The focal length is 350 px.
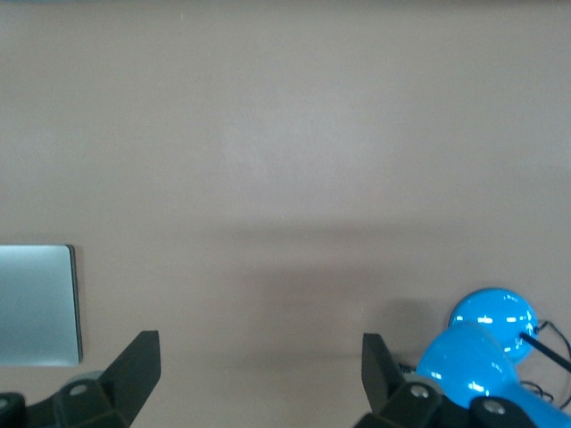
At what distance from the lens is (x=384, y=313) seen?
0.57m

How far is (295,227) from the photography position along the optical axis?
0.56m

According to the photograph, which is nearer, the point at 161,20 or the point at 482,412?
the point at 482,412

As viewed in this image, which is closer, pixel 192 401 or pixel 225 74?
pixel 225 74

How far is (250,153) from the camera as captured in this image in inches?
21.76

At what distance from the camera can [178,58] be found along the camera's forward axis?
54.2cm

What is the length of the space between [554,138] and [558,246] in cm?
17.2

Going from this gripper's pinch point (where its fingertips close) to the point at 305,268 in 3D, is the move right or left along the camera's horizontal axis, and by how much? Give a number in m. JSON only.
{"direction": "right", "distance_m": 0.040}

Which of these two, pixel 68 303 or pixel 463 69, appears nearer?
pixel 463 69

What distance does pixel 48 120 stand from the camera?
1.835 feet

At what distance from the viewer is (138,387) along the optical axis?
0.13m

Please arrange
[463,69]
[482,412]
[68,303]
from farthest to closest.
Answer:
[68,303] > [463,69] > [482,412]

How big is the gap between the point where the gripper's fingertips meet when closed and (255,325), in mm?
438

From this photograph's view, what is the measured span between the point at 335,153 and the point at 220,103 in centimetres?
19.9

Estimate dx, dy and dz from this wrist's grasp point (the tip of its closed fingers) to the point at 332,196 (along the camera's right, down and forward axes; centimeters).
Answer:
(8.2, -9.0, 39.1)

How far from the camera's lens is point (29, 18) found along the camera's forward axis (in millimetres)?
544

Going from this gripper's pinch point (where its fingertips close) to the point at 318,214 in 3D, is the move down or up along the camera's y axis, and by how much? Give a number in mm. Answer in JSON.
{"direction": "up", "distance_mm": 61}

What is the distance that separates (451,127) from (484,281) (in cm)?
25.5

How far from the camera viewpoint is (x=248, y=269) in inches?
22.49

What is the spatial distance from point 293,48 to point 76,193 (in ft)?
1.40

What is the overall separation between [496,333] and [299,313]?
0.32 m

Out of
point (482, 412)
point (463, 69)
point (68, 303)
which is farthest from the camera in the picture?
point (68, 303)

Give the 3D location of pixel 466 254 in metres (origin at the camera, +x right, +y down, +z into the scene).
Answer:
(0.289, 0.064, 0.556)

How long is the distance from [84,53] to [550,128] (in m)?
0.74

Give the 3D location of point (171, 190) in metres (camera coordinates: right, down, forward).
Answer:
(-0.189, -0.041, 0.563)

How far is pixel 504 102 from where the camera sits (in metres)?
0.53

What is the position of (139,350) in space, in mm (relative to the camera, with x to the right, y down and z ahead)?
(-56, 51, 129)
